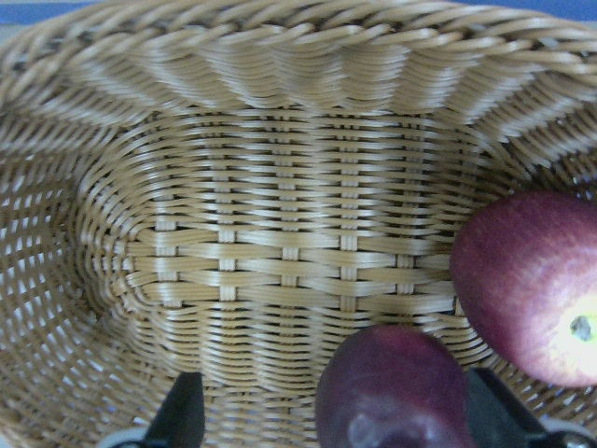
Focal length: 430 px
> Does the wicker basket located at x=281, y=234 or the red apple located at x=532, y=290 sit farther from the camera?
the wicker basket
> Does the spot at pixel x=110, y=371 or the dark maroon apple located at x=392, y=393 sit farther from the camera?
the spot at pixel x=110, y=371
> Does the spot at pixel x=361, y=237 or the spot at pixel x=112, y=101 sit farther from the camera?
the spot at pixel x=361, y=237
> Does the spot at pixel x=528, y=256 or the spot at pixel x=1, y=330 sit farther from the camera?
the spot at pixel x=1, y=330
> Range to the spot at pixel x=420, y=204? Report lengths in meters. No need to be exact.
0.22 m
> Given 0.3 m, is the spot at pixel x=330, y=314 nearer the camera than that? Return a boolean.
true
